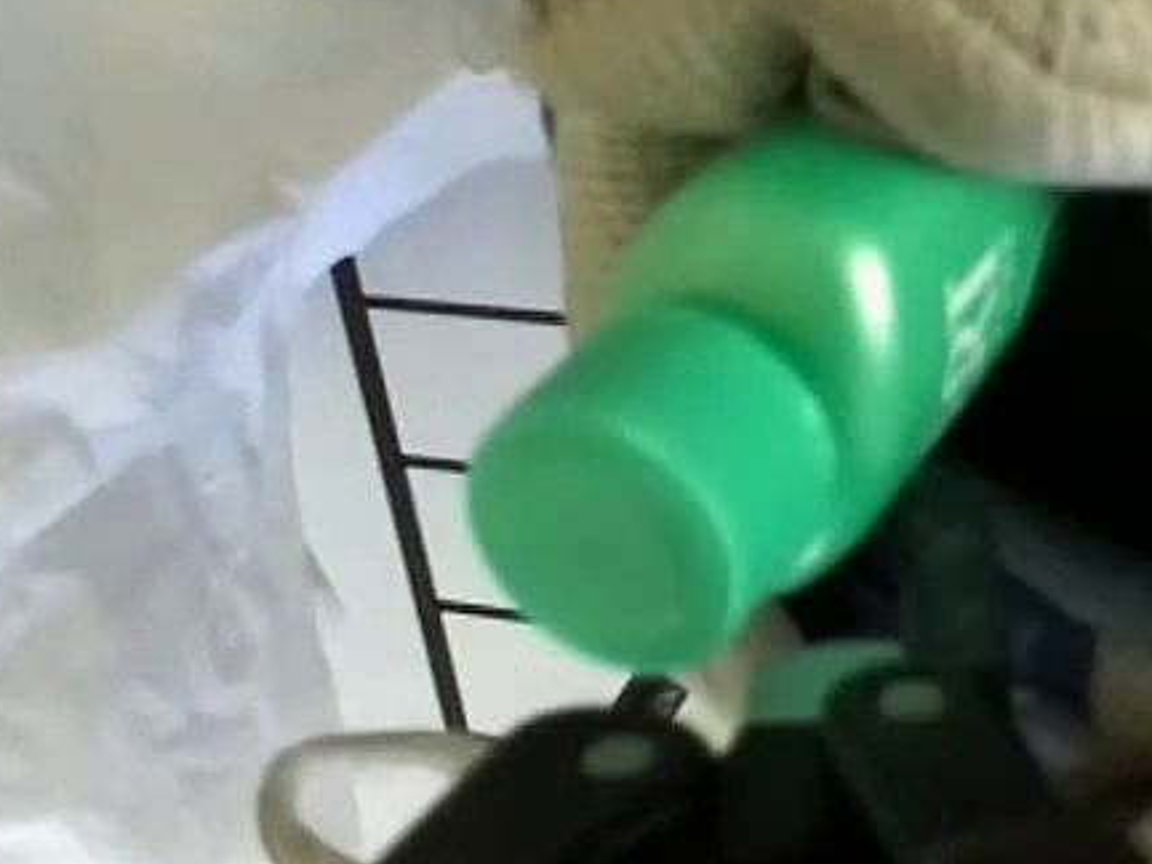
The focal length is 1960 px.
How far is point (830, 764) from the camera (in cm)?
12.2
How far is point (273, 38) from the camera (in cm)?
25.2
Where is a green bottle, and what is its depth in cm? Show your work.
Location: (708, 454)
Opposite edges: (617, 273), (900, 487)
Apparent span = sqrt((900 - 617)^2 + (487 - 273)^2) = 355 px
Real span: about 2.6 cm
Depth = focal length * real span / apparent span = 1960 * 2.6 / 355 = 14.4 cm
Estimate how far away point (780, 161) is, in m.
0.147
